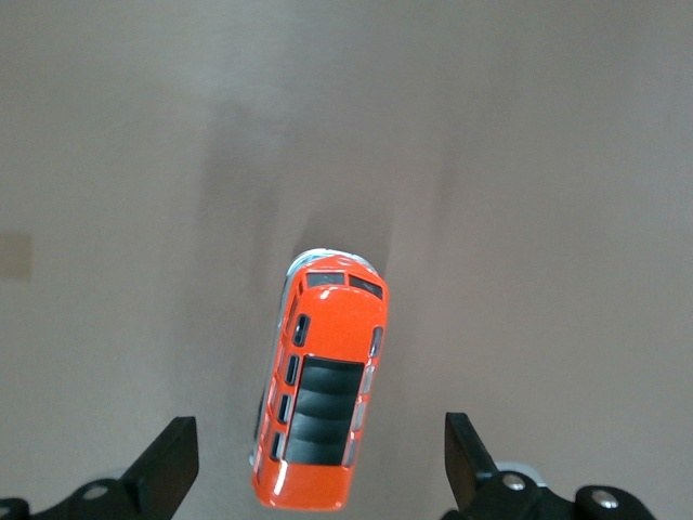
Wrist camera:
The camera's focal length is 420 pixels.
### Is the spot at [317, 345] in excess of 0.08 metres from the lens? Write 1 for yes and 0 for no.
1

